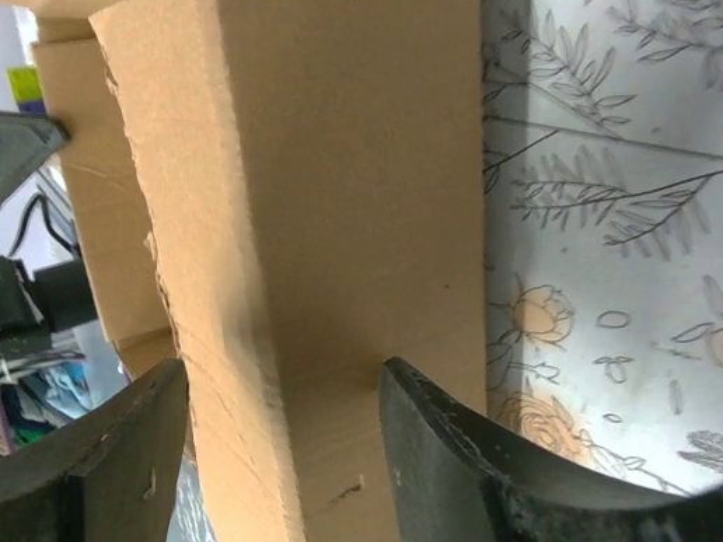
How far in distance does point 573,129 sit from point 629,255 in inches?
1.26

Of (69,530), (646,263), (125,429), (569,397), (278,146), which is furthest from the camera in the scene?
(569,397)

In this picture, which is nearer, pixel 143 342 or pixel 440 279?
pixel 440 279

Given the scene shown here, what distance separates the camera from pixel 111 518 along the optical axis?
7.8cm

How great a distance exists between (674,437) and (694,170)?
0.208ft

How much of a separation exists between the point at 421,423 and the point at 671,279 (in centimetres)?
7.4

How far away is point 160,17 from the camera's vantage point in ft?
0.41

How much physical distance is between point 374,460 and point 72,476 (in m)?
0.10

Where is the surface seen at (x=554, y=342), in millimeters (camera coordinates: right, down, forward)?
(51, 19, 171)

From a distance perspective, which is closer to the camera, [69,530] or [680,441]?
[69,530]

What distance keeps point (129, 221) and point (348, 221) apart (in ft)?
0.87

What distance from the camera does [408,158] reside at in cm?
13.8

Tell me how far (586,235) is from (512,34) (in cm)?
5.2

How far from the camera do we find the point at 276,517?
158mm

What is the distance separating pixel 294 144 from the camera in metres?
0.12

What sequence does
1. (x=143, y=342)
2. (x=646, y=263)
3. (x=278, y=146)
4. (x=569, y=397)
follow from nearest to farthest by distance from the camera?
(x=278, y=146)
(x=646, y=263)
(x=569, y=397)
(x=143, y=342)

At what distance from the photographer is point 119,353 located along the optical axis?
1.220 ft

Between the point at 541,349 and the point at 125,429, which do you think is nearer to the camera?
the point at 125,429

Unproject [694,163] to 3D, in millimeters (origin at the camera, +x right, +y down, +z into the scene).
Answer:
(66, -22, 131)

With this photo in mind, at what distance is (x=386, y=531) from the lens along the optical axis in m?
0.17

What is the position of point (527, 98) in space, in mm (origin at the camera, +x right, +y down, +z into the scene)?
(40, -42, 156)

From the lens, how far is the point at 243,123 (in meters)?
0.12

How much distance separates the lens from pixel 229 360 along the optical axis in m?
0.15
